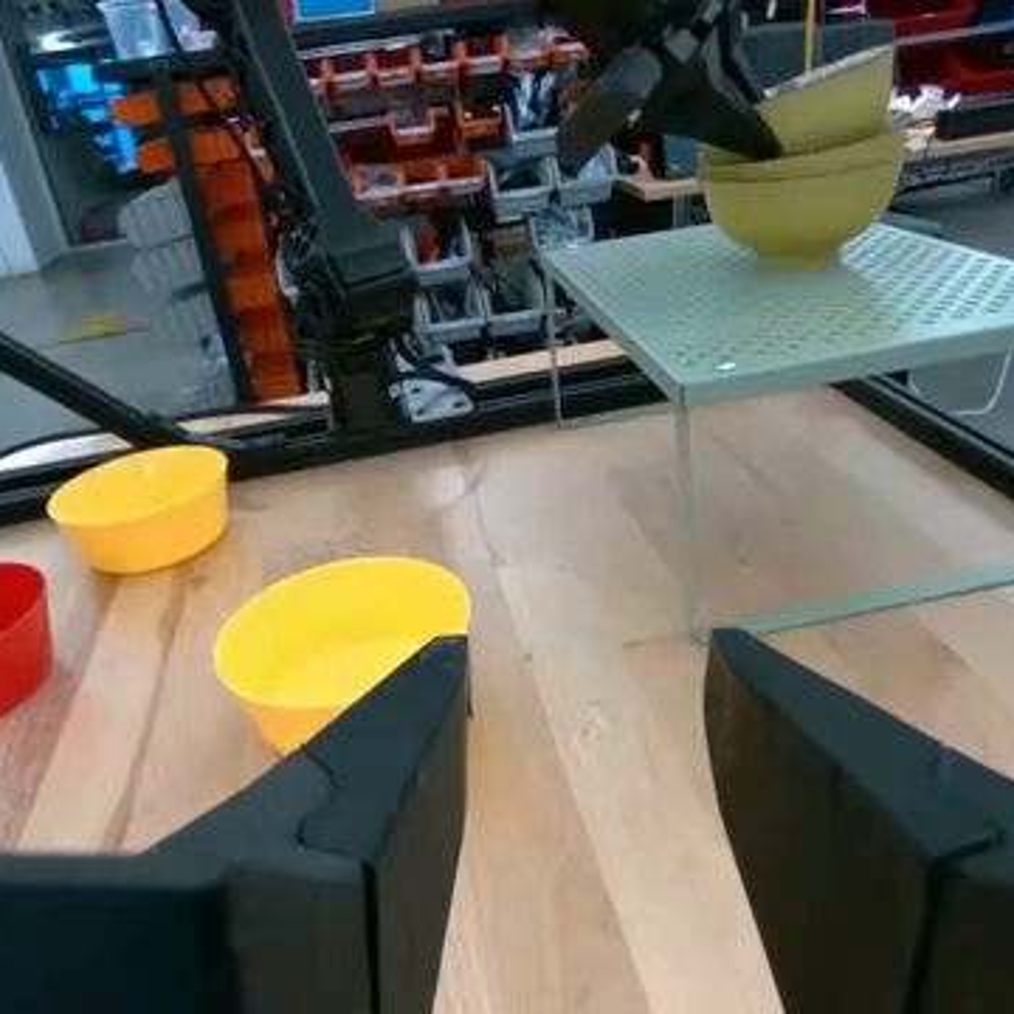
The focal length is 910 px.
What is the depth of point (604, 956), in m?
0.302
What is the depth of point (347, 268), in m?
0.655
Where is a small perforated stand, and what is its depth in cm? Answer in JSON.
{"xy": [733, 328], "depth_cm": 44.8}
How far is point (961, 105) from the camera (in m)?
2.396
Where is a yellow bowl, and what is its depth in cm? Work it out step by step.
Pixel: (164, 519)
Opposite edges: (65, 531), (226, 491)
Span in the image = √((226 − 65)² + (531 − 491)²) = 166 px
True span ≈ 10.1 cm
Depth = focal length × true span / span in the image = 910 × 10.1 / 166 = 55.4 cm
